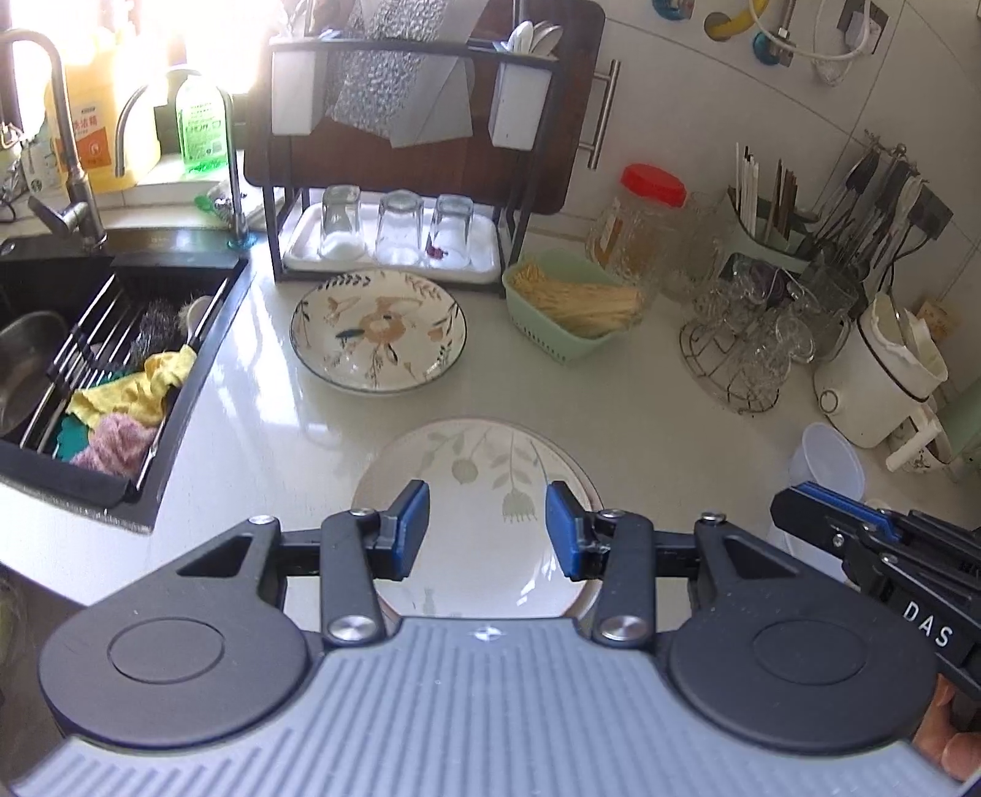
Prompt: Ignore everything else; how wide is the floral plate at (x=376, y=330), in millimetres?
Response: 186 mm

Prompt: Work out how far the floral plate at (x=376, y=330) is from the camera's viewpoint. Use millimetres.
Response: 496 mm

Prompt: how far apart the floral plate at (x=376, y=330) and the white tray at (x=301, y=255)
Use millimetres.
Response: 169 mm

